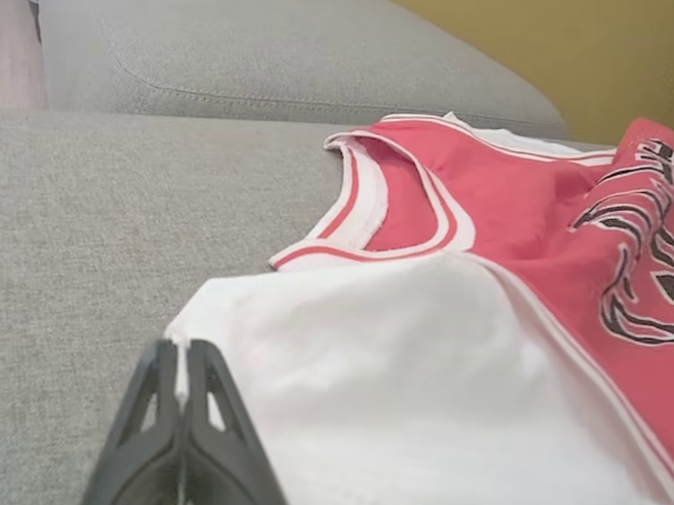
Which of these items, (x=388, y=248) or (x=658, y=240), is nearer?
(x=388, y=248)

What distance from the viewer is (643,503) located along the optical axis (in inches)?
5.83

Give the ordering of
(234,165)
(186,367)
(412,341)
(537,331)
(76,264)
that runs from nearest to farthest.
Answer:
(186,367), (412,341), (537,331), (76,264), (234,165)

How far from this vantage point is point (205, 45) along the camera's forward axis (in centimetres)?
56.0

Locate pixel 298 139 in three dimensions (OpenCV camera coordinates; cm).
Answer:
(-2.3, -6.7, 35.2)

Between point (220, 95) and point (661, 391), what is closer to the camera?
point (661, 391)

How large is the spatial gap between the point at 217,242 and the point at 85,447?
10.6cm

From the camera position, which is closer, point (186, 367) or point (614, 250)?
point (186, 367)

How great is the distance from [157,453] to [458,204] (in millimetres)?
245

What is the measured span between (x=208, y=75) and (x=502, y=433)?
466 mm

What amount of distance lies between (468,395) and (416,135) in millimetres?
248

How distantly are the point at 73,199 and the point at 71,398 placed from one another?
107mm

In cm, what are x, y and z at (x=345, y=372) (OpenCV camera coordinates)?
(0.2, 2.7, 13.0)

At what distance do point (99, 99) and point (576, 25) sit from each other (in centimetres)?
60.3

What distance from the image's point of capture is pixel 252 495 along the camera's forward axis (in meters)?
0.068

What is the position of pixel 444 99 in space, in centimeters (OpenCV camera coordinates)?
(10.5, -15.6, 65.5)

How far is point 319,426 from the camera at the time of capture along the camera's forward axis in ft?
0.407

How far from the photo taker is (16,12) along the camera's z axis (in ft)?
5.460

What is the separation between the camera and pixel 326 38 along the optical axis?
0.652 meters

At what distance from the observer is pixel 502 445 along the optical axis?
14.1 cm

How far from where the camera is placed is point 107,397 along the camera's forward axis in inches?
5.64

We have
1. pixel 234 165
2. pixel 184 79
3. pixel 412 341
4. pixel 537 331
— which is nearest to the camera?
pixel 412 341

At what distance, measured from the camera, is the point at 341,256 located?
0.217 m
